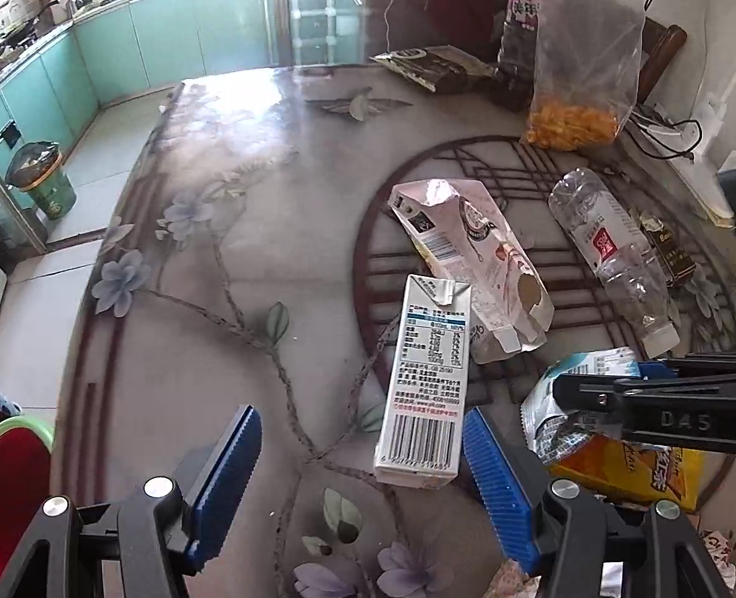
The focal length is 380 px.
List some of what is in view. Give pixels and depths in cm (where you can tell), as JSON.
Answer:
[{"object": "clear plastic bottle", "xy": [613, 254]}, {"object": "torn pink carton", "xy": [477, 267], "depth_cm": 25.7}, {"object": "counter", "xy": [190, 366], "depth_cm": 23.4}, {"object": "white milk carton", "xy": [425, 385], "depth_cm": 17.9}, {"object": "small brown box", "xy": [669, 248], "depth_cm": 28.4}]

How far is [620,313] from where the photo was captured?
0.272 metres

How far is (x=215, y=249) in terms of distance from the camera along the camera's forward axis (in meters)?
0.289

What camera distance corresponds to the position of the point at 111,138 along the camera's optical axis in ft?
5.613

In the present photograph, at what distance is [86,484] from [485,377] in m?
0.283

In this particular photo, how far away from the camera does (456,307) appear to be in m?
0.204

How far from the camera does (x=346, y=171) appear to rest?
0.345 meters

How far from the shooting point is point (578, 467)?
16.9 cm

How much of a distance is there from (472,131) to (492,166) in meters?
0.067

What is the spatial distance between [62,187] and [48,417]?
1.089 meters

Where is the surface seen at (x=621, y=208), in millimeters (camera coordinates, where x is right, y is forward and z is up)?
(213, 262, 79)

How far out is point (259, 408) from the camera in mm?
222

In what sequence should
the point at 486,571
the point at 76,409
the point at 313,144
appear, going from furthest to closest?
the point at 313,144 → the point at 76,409 → the point at 486,571

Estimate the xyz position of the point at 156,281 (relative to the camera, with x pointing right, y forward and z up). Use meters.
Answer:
(-0.169, 0.271, 0.016)

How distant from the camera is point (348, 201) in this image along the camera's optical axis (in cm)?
32.3

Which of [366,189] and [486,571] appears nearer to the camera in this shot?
[486,571]

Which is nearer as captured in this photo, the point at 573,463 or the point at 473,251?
the point at 573,463

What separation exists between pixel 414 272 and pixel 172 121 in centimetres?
37.6
